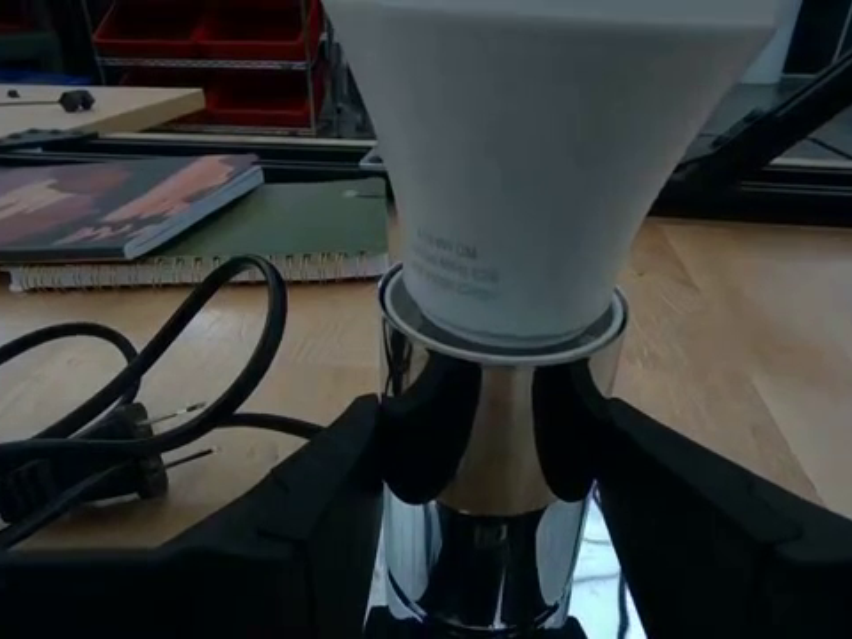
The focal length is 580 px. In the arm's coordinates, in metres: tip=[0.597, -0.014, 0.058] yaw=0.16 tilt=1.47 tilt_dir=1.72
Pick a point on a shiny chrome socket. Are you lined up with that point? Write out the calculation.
Shiny chrome socket: pixel (485, 435)
Spot straight below the gripper: (471, 623)
Offset right in the image ≈ -0.004 m
Offset up in the image ≈ -0.022 m (as if seen from straight overhead; perspective puts the point's pixel above the landing spot)
Image right, in the arm's axes = (cos(yaw), sin(yaw)) = (cos(0.16), sin(0.16)) = (0.987, 0.159)
Image up, in the arm's axes = (-sin(yaw), cos(yaw)) = (-0.159, 0.987)
Move = offset right × image right + offset up × image up = -0.004 × (0.987, 0.159) + (-0.022) × (-0.159, 0.987) = (0.000, -0.022) m
Target = tip + move = (0.597, -0.014) + (0.000, -0.022) = (0.597, -0.036) m
Length of the move = √(0.000² + (-0.022)²) = 0.022 m
Lined up (within 0.02 m)? 0.022 ≥ 0.02, so no
